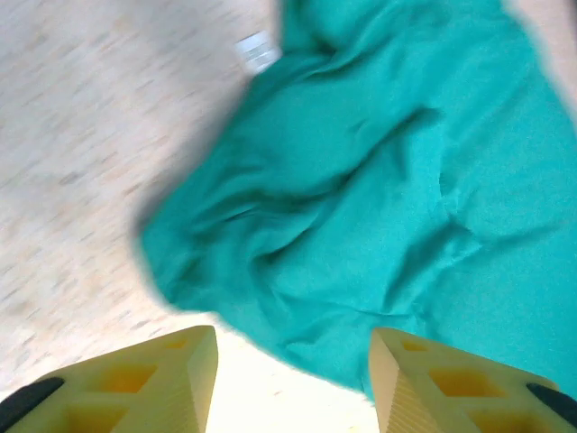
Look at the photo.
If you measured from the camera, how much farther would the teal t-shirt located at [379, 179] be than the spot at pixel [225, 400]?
1.6in.
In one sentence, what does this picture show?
A crumpled piece of teal fabric lies on a pale speckled surface in front of a gripper's two open fingers.
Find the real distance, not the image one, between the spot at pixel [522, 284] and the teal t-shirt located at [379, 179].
8.2in.
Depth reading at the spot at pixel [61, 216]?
6.1in.
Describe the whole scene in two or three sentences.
A rumpled teal cloth, which looks like a garment with a small pale tag at its edge, covers much of the middle and right of the view. It rests on a light surface with tan speckles. Two yellowish gripper fingers with dark parts at their outer ends reach in from the bottom corners.
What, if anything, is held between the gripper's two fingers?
Nothing, the fingers are open
